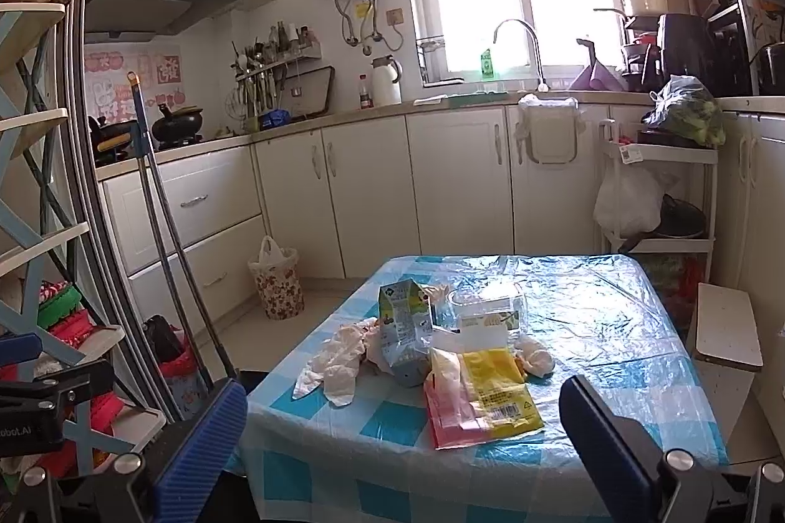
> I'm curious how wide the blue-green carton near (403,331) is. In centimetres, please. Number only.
5.7
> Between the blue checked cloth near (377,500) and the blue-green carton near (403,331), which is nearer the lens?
blue checked cloth
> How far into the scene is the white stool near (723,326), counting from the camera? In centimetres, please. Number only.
63.0
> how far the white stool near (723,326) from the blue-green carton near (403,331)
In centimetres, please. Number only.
75.1
